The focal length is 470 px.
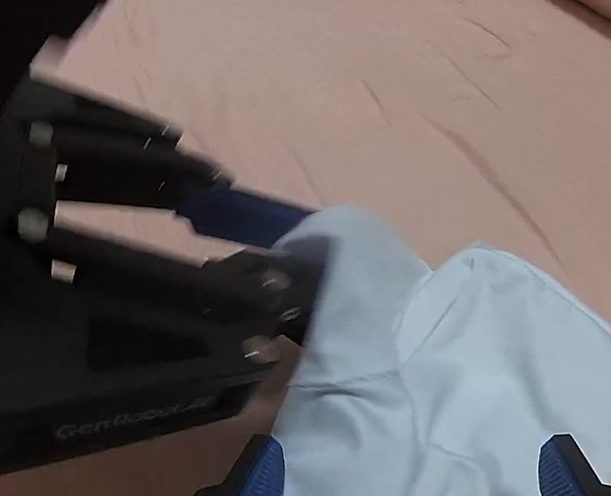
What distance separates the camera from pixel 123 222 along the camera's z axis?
0.26 metres

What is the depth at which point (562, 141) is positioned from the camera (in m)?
0.36

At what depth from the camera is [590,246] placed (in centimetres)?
28.4

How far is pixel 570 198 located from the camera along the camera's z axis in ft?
1.03

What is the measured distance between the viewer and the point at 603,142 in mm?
366

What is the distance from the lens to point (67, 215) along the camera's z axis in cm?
25.9

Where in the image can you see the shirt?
(455, 398)
